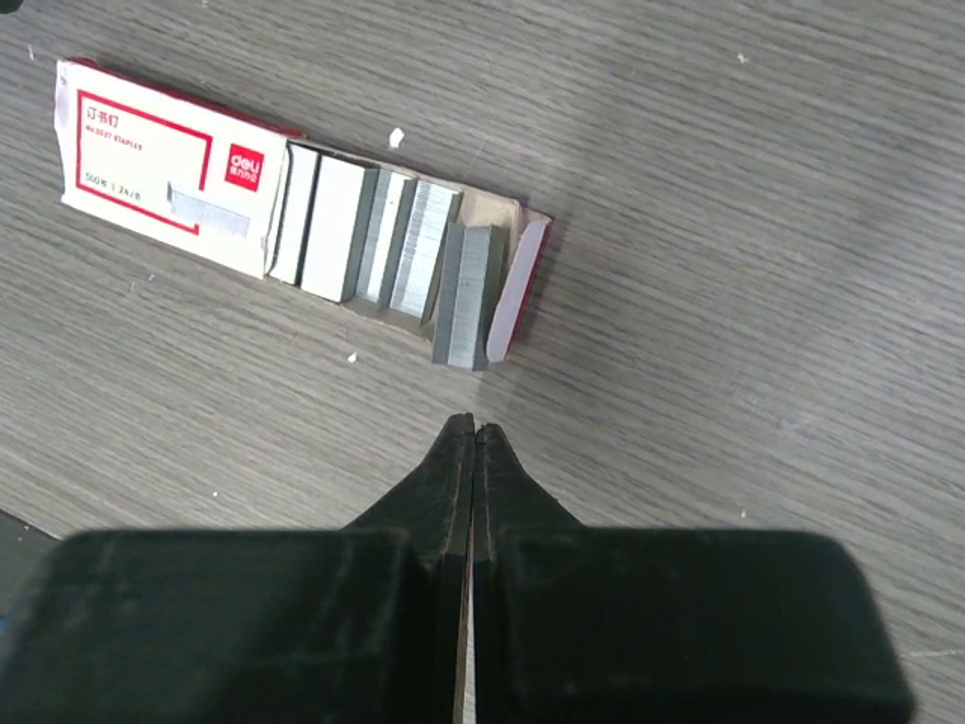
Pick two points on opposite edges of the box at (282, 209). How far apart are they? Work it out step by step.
Real size ≈ 3.8 cm
Endpoints: (260, 277), (306, 140)
Apparent size = √((306 − 260)² + (277 − 140)²) = 145 px
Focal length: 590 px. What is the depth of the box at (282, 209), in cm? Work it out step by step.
Depth = focal length × real size ÷ apparent size = 590 × 3.8 ÷ 145 = 15.5 cm
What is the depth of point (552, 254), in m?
0.149
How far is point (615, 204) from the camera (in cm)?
14.2
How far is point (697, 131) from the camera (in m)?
0.132
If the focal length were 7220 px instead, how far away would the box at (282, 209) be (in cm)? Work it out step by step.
Depth = focal length × real size ÷ apparent size = 7220 × 3.8 ÷ 145 = 189.2 cm
